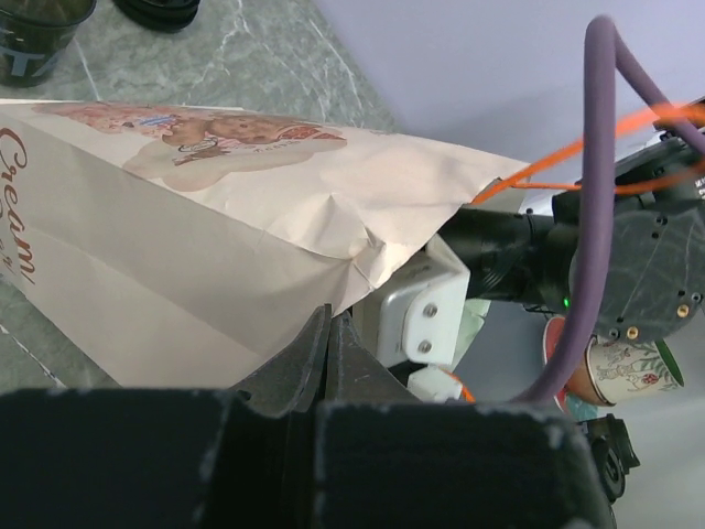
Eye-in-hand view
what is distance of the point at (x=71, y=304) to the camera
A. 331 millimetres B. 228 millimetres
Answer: B
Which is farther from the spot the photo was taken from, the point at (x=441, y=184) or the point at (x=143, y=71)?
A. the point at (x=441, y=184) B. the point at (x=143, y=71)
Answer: B
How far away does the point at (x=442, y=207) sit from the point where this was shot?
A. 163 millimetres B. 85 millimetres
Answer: A
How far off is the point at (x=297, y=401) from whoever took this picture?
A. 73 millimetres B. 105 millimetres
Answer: A
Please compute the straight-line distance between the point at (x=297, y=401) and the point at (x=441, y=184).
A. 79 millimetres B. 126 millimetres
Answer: B
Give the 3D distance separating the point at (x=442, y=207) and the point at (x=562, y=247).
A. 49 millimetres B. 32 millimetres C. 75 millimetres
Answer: C
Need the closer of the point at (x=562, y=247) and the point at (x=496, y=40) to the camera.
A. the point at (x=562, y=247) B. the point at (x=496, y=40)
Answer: A
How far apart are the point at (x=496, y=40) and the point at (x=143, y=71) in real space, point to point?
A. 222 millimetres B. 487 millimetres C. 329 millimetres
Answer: B
